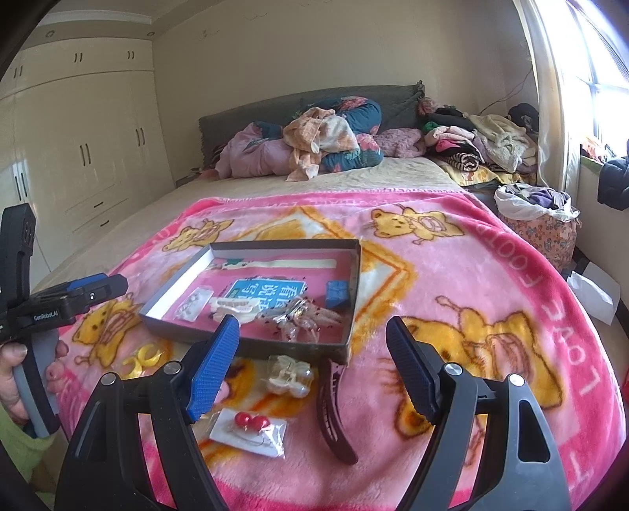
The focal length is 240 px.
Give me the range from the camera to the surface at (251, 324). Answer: about 29.6 cm
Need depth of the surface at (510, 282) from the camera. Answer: about 28.3 cm
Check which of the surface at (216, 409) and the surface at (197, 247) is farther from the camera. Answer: the surface at (197, 247)
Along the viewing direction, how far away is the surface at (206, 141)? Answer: about 209.3 cm
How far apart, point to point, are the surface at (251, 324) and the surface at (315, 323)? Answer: about 9.1 cm
